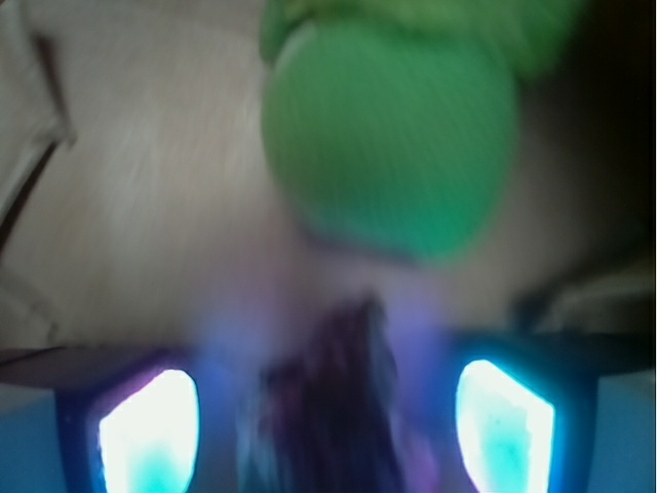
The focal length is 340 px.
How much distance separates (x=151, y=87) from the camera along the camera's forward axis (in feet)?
0.208

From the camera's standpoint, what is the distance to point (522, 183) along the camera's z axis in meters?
0.070

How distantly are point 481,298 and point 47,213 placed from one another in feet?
0.297

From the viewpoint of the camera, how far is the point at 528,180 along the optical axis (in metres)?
0.070

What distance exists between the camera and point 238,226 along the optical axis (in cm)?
6.9

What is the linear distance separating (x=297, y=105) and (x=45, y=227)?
0.055m

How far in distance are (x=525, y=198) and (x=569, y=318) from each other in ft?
0.090

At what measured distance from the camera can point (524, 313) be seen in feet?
0.239

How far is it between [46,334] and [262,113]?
62 mm

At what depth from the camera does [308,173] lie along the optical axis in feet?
0.226

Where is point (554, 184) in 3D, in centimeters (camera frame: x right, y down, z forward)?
(5.3, -1.5, 7.1)

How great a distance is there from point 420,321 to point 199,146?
5.8 centimetres

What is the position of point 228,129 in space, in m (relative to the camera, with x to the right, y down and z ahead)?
(-0.017, -0.024, 0.066)

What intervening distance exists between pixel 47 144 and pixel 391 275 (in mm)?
74

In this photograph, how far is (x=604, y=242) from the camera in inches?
2.84

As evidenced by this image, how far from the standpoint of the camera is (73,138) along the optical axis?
0.062 metres

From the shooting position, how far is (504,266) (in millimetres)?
72

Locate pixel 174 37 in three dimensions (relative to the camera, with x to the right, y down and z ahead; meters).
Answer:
(-0.027, -0.042, 0.063)
